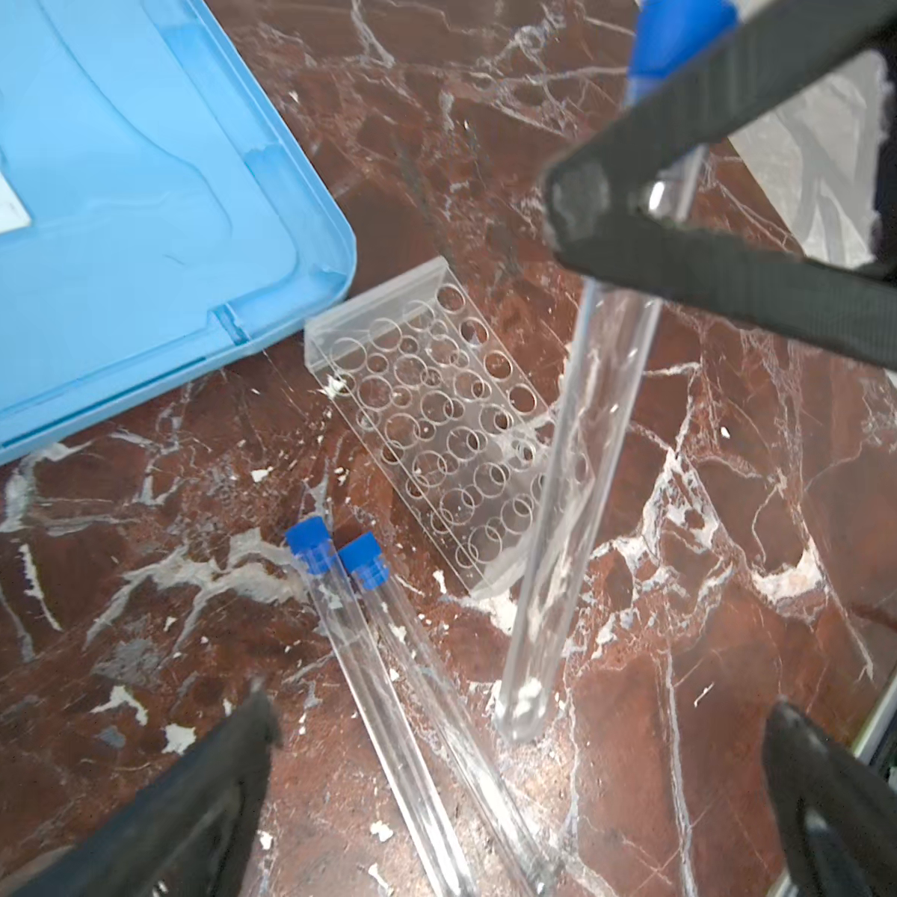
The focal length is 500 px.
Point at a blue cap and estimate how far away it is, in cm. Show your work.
Pixel: (311, 543)
Edges: (300, 522), (326, 571)
Apparent span = sqrt((326 - 300)^2 + (571 - 522)^2) = 55 px
Actual span ≈ 2.1 cm
Distance = focal length * actual span / apparent span = 500 * 2.1 / 55 = 19.1 cm
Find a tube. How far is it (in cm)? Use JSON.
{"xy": [436, 839], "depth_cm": 20.1}
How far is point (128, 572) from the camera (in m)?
0.189
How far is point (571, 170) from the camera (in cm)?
8.0
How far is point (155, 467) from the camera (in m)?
0.203
